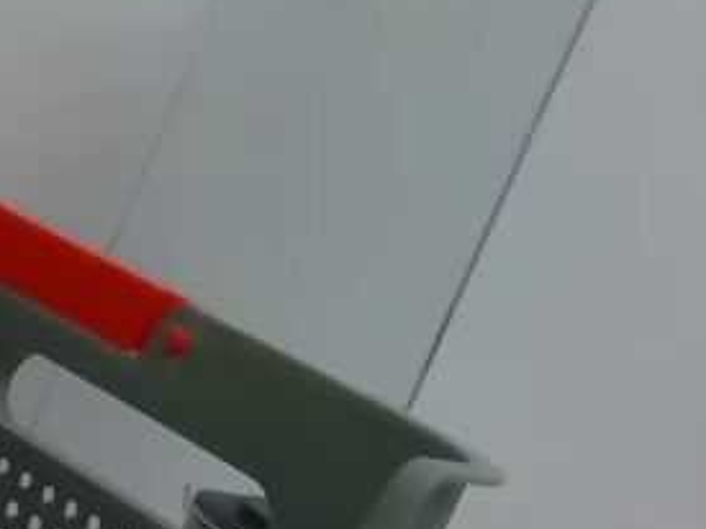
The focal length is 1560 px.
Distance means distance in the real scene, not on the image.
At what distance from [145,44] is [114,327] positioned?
0.606 ft

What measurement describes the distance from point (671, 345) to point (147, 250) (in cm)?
37.0

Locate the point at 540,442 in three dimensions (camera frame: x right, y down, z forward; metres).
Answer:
(0.111, 0.107, 0.963)

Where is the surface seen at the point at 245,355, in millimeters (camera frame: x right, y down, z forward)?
(-32, 27, 460)

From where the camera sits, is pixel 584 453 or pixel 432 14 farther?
pixel 584 453

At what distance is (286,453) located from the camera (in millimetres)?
446

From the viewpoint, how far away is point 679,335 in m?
0.934

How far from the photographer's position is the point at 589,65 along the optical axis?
967 millimetres

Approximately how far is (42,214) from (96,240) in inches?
1.58

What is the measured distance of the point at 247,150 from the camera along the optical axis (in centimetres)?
72.2

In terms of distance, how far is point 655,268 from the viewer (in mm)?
941

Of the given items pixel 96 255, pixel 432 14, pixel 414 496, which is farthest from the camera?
pixel 432 14

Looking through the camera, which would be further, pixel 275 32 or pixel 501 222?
pixel 501 222

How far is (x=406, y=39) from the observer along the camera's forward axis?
2.635ft

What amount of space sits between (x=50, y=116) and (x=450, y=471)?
0.296 m

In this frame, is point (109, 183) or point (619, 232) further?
point (619, 232)

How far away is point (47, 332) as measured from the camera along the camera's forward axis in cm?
48.9

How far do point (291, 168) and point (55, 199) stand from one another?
0.545 ft

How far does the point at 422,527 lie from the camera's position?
0.360m

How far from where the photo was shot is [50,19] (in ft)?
1.899

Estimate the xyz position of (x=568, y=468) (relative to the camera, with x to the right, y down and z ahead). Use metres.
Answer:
(0.127, 0.121, 0.955)

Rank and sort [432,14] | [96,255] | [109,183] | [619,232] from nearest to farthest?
[96,255], [109,183], [432,14], [619,232]

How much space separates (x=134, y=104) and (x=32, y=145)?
0.058 metres
